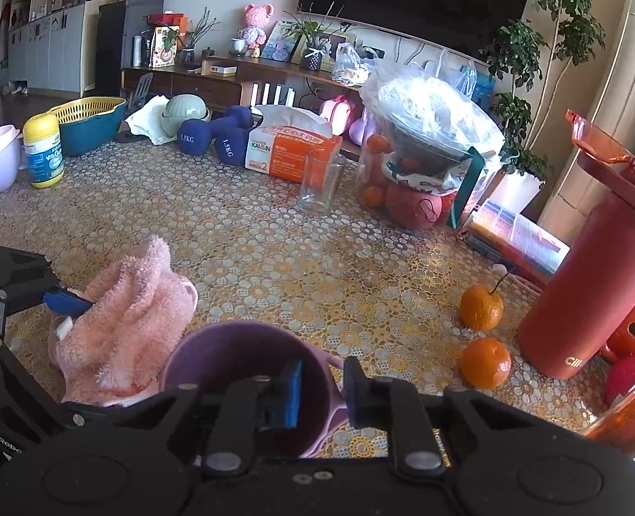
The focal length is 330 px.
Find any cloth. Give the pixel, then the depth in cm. <127, 312>, 21 cm
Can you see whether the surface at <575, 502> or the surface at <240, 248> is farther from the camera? the surface at <240, 248>
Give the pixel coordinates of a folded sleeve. not in view
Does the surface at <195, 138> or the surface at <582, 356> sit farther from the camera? the surface at <195, 138>
